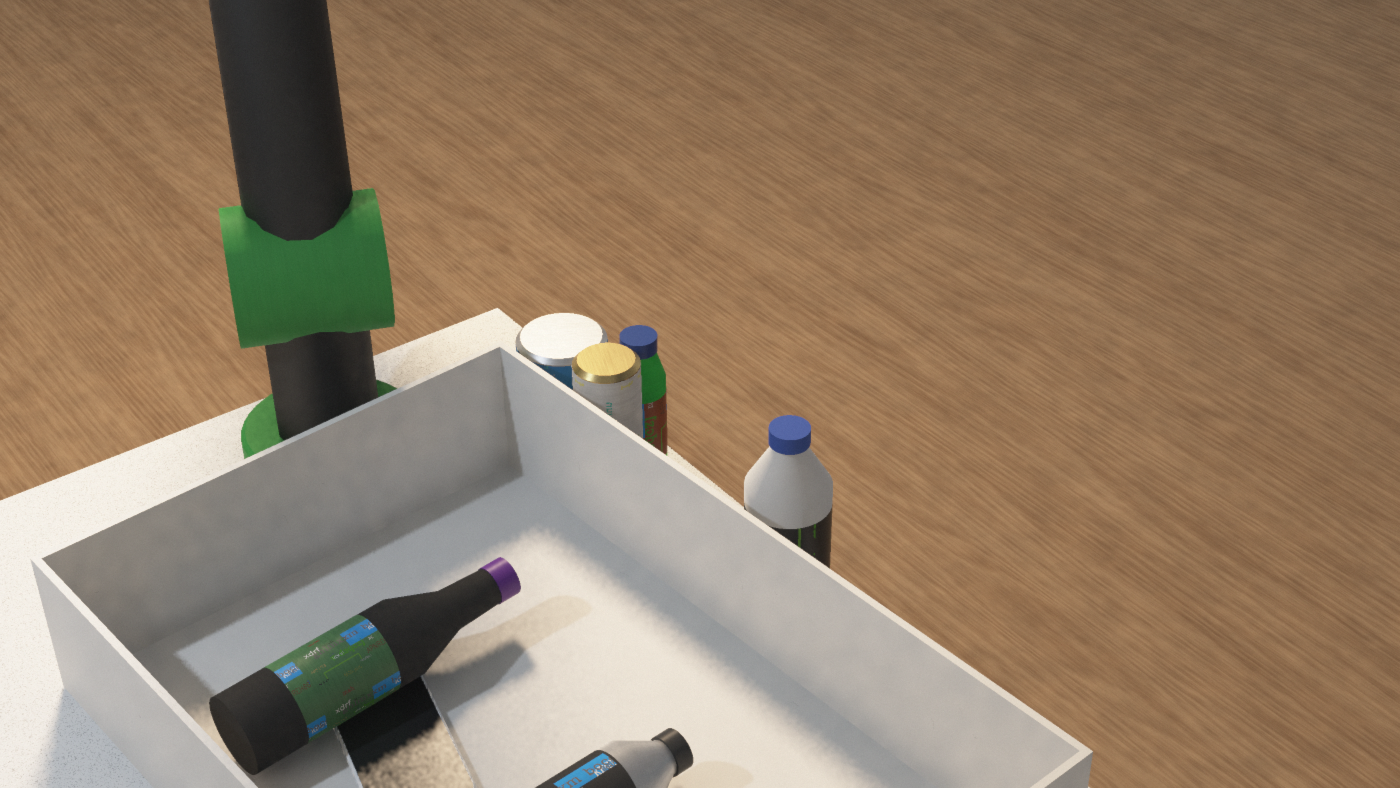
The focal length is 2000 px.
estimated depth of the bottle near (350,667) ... 4.5 feet.
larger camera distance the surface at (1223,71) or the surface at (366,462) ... The surface at (1223,71).
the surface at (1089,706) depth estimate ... 8.8 feet.
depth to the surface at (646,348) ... 5.1 feet.
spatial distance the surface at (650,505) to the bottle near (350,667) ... 0.9 feet.
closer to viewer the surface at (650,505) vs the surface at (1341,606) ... The surface at (650,505).
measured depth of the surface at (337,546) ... 5.1 feet.
